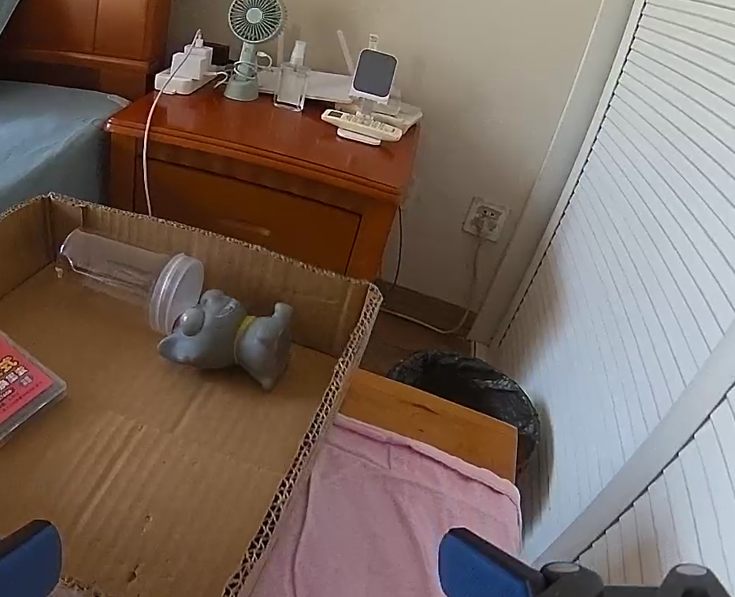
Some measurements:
Prompt: distance from camera to pixel 421,227?
[A] 316.7 cm
[B] 204.7 cm
[C] 132.3 cm
[D] 85.5 cm
Response: [C]

Prompt: How far does the camera sit from pixel 528,127?
[A] 116.9 cm
[B] 179.2 cm
Response: [A]

Prompt: Where along the depth axis is pixel 45,321, counting from the camera?
[A] 66.5 cm
[B] 35.0 cm
[C] 18.4 cm
[D] 9.7 cm
Response: [B]

Prompt: At what distance from the camera does pixel 347,519 appear?
[A] 17.7 cm
[B] 30.9 cm
[C] 54.0 cm
Response: [B]

